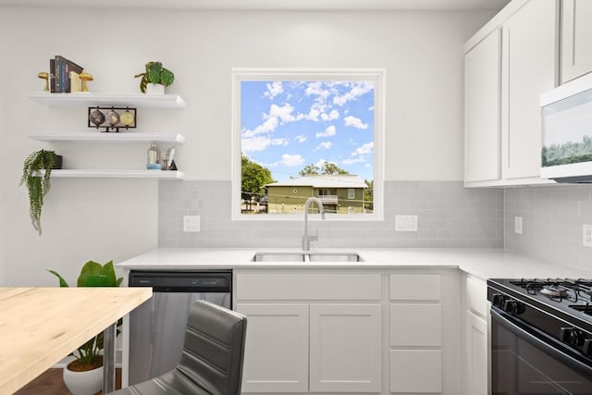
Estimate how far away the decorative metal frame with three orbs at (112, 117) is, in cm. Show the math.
Opposite edges: (87, 119), (136, 119)
Real span ≈ 33.5 cm
Span in pixels = 136 − 87 = 49 px
Focal length ≈ 460 px
Depth = focal length × real span / span in pixels = 460 × 33.5 / 49 = 314.5 cm
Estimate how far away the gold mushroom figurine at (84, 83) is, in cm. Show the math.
Opposite edges: (86, 72), (86, 92)
Real span ≈ 13.0 cm
Span in pixels = 92 − 72 = 20 px
Depth = focal length × real span / span in pixels = 460 × 13.0 / 20 = 299.0 cm
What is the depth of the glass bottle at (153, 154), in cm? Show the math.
Opposite edges: (153, 142), (152, 164)
Real span ≈ 14.6 cm
Span in pixels = √((153 − 152)² + (164 − 142)²) = 22 px
Depth = focal length × real span / span in pixels = 460 × 14.6 / 22 = 305.3 cm
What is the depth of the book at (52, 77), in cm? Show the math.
Opposite edges: (52, 58), (52, 92)
Real span ≈ 22.3 cm
Span in pixels = 92 − 58 = 34 px
Depth = focal length × real span / span in pixels = 460 × 22.3 / 34 = 301.7 cm
